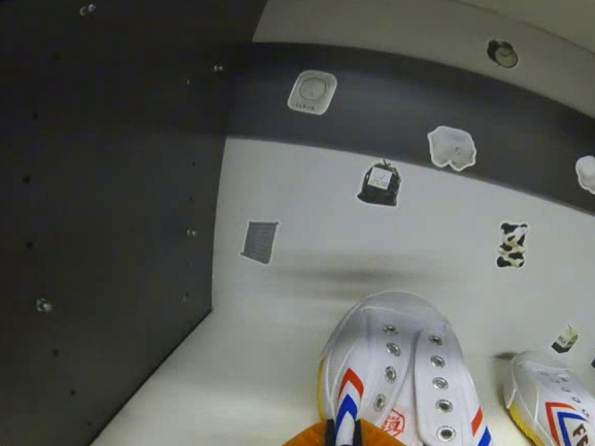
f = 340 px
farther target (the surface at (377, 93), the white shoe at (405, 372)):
The surface at (377, 93).
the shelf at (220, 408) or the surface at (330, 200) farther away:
The surface at (330, 200).
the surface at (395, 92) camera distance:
27 cm.
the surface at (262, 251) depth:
33 cm.
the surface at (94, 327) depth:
15 cm.
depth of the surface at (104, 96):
13 cm.
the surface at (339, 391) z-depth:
14 cm.
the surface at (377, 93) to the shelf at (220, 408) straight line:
32 cm.
